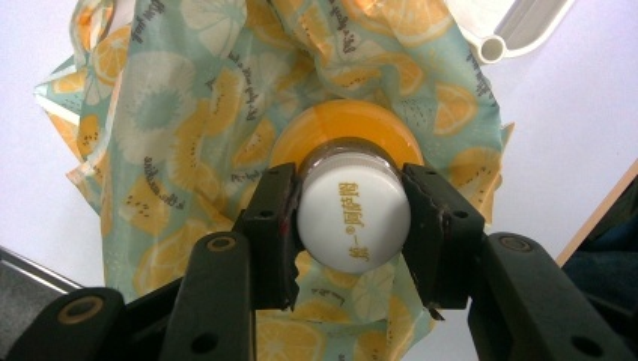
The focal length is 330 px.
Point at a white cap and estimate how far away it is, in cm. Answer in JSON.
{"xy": [352, 214], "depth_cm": 9.1}
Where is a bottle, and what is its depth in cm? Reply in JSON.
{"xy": [348, 145], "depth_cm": 10.8}
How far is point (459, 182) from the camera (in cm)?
17.0
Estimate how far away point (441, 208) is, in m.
0.08
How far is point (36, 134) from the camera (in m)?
0.25
